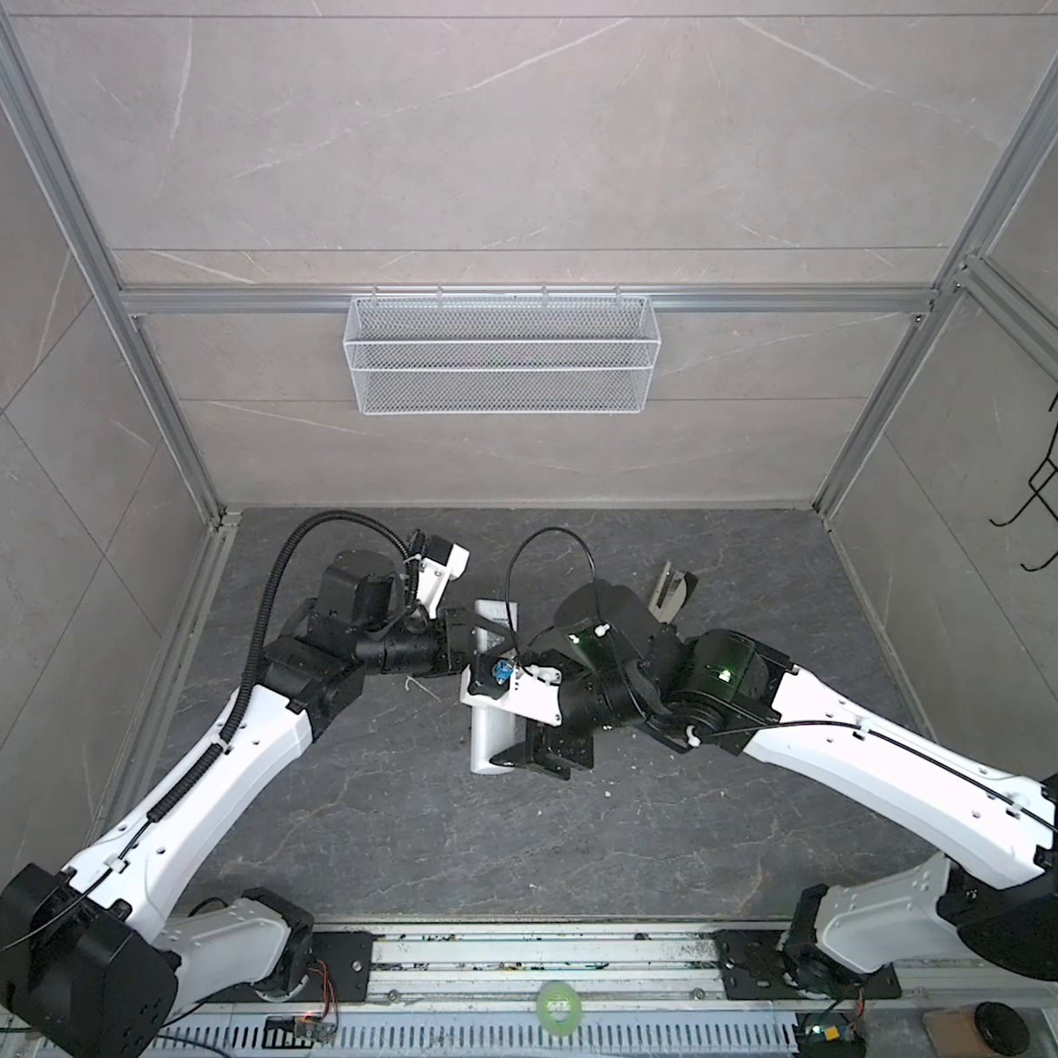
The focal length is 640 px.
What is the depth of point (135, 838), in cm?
42.7
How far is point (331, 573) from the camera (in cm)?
56.3
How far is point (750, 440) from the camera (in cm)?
115.8
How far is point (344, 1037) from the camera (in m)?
0.714
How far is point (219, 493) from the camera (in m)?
1.247
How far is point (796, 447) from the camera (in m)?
1.166
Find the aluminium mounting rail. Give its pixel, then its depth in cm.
(466, 972), 76.0 cm
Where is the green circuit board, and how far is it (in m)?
(815, 1035), 0.723 m
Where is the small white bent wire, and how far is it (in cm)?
(406, 685), 98.8 cm
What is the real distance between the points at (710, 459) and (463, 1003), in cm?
94.0
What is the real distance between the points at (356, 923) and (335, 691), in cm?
43.0
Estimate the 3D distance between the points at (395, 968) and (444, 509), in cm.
74.6
